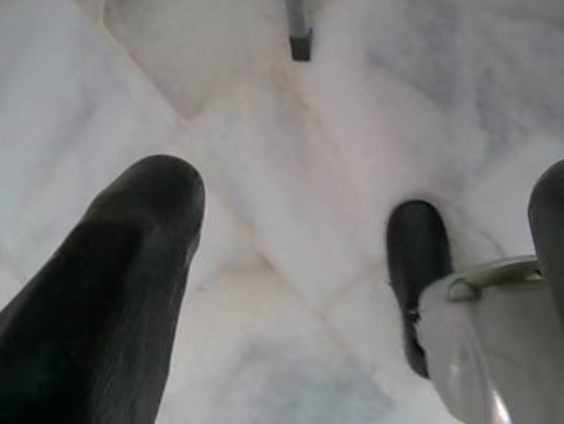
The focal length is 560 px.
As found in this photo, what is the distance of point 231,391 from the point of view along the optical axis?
66.1cm

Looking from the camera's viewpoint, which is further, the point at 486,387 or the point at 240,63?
the point at 240,63

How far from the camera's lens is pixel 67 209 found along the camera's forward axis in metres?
0.692

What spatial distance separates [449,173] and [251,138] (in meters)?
0.229

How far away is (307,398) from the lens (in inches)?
25.41

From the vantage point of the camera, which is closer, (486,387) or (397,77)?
(486,387)

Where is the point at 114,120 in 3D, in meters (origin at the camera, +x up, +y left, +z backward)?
(0.110, 0.199, -0.679)

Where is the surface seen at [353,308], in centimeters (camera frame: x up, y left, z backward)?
(-10.8, -8.1, -63.3)

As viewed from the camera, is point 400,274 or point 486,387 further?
point 400,274

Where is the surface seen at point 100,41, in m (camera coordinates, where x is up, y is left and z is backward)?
(0.207, 0.218, -0.679)

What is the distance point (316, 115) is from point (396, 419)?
0.351 metres

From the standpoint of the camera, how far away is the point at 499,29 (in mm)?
594

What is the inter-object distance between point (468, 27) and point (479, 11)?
21 millimetres

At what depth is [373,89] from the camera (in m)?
0.622

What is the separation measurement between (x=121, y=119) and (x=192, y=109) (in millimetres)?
89

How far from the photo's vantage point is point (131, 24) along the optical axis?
67.1 centimetres

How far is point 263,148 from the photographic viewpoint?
646 mm

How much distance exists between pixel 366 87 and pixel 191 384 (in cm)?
39.7

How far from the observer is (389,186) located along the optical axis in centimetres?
62.3

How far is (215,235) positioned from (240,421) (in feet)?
0.704

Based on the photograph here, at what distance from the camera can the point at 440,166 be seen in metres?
0.612
